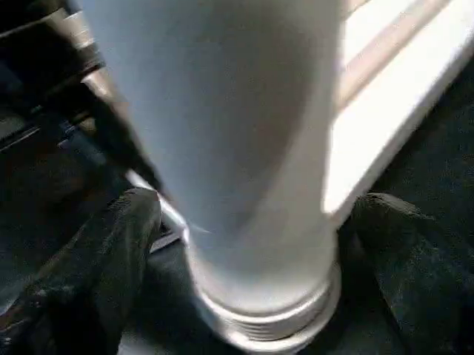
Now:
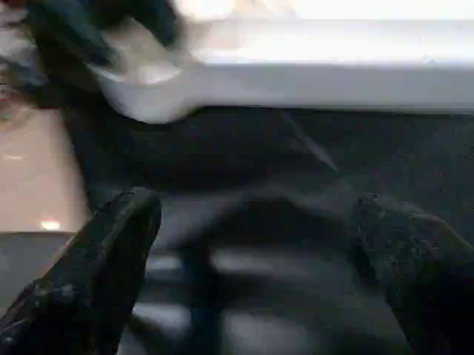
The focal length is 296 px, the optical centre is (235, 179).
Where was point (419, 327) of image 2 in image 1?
on the gripper
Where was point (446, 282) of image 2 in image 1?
on the gripper
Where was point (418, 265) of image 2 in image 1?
on the gripper
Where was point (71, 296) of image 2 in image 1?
on the gripper
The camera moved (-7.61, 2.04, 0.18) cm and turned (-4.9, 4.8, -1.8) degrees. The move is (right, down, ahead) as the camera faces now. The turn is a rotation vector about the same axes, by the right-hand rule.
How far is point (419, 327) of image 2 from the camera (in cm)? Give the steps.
Same point in image 1: it moves with the camera, so can't triangulate
Depth by eye ~ 7.2 cm
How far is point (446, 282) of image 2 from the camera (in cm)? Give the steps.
Same point in image 1: it moves with the camera, so can't triangulate
Depth by eye ~ 6.3 cm
